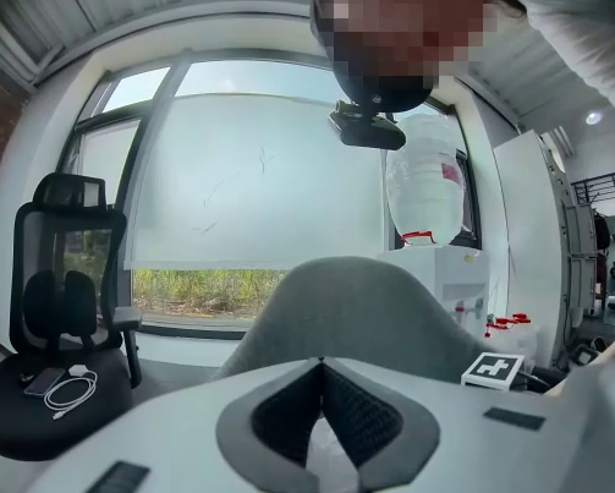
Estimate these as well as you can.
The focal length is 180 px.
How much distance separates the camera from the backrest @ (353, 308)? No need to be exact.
28 cm
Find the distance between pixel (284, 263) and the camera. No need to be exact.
103 cm
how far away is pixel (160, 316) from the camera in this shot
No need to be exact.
90 cm
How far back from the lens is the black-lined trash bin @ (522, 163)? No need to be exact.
This image doesn't seem to have a black-lined trash bin in it.
